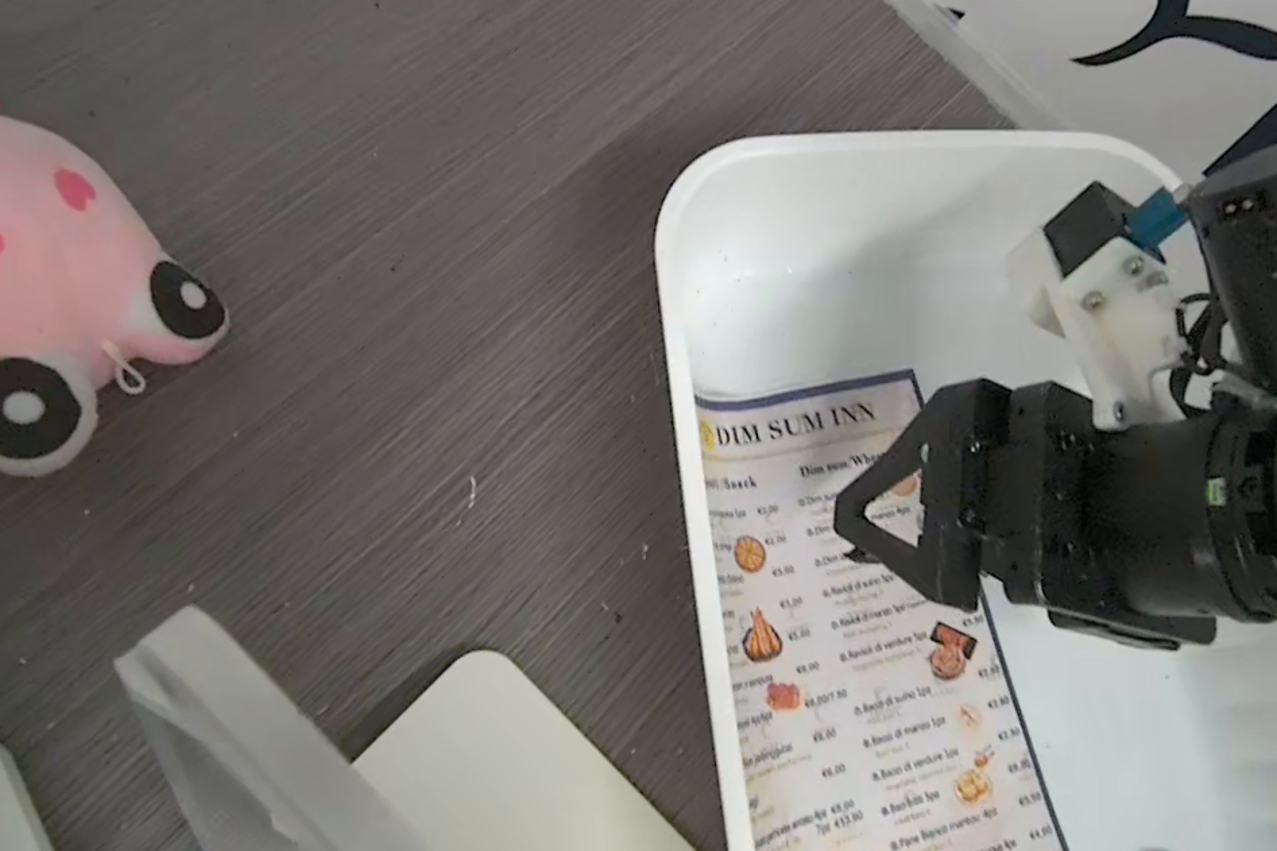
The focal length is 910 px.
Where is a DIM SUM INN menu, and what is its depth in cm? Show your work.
Location: (894, 786)
Endpoints: (732, 692), (998, 648)
Size in pixels = √((998 - 732)² + (692 - 648)²) = 270 px
Real size ≈ 11.4 cm
Depth = focal length × real size / size in pixels = 910 × 11.4 / 270 = 38.4 cm
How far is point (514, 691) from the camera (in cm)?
33.8
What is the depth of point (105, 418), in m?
0.344
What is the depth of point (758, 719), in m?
0.352
